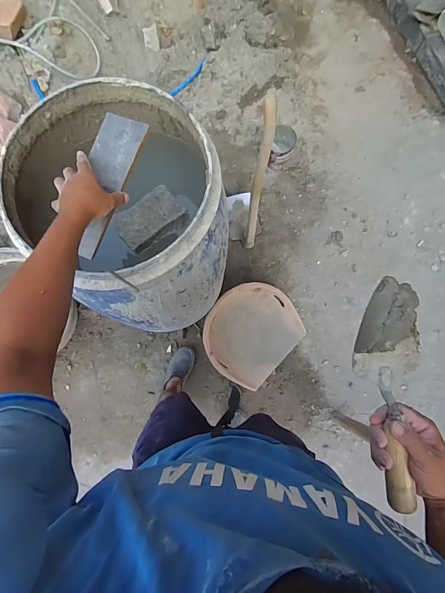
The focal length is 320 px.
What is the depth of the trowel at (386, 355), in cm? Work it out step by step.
Opposite edges: (394, 278), (391, 508)
True span ≈ 30.0 cm
Span in the image = √((394 - 391)² + (508 - 278)²) = 230 px
Distance = focal length · true span / span in the image = 320 · 30.0 / 230 = 41.7 cm
